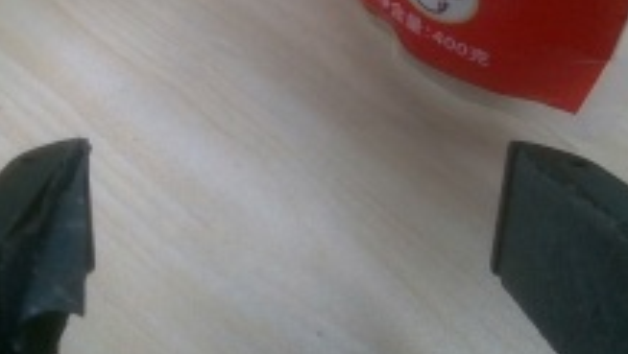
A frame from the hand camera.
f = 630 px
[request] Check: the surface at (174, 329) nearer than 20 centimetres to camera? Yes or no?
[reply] yes
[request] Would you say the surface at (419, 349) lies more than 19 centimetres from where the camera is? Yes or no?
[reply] no
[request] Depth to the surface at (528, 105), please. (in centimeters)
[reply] 16.9
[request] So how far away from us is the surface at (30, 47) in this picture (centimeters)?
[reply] 16.7
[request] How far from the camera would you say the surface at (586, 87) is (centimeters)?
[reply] 13.9
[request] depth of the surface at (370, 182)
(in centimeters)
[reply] 15.6
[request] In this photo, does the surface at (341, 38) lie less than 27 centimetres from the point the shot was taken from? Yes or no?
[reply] yes
